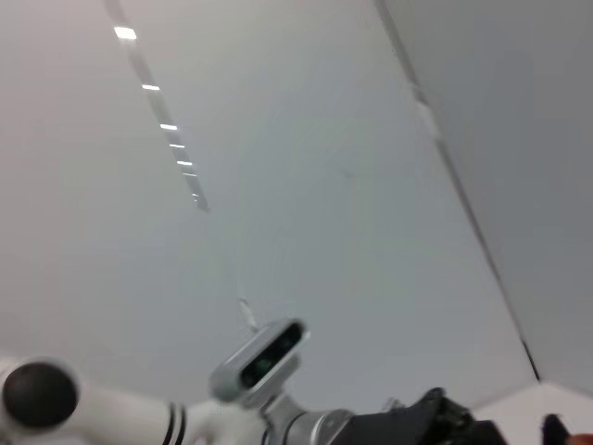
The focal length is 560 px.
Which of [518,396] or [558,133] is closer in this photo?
[558,133]

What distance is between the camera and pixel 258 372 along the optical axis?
17.68 inches

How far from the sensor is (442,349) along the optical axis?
90.9 cm

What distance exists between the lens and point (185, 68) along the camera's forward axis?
34.12 inches

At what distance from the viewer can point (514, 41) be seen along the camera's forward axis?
690 mm

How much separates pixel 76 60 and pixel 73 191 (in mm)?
196

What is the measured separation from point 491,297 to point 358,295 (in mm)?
220

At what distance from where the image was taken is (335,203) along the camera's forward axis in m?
0.891

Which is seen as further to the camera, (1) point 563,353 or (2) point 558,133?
(1) point 563,353

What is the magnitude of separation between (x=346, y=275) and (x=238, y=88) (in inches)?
13.39

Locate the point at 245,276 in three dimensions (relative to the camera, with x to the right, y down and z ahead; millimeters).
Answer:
(-90, 83, 873)

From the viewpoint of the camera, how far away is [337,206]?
892mm

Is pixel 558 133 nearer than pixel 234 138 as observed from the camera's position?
Yes

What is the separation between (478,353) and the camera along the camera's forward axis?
3.002 ft

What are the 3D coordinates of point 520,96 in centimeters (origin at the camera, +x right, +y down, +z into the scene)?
(27.6, -16.1, 71.8)

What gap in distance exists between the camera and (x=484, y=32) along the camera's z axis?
73.3 centimetres

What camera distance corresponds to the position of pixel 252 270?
2.870 ft

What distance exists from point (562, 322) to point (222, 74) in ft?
2.048

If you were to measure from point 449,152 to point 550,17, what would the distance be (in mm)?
304

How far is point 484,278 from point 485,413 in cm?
21.0

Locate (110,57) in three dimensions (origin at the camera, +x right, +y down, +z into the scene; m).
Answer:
(-0.289, -0.251, 0.853)
